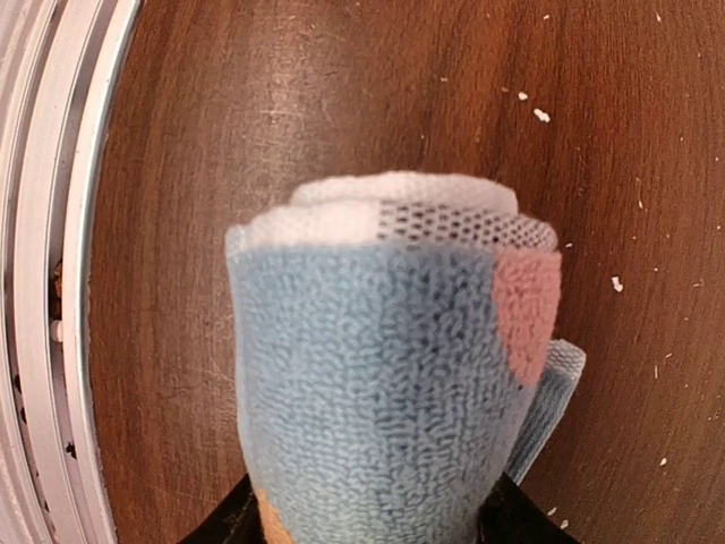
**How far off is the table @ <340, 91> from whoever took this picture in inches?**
3.5 inches

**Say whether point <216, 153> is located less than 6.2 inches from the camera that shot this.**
yes

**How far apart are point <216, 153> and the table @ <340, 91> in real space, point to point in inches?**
1.4 inches

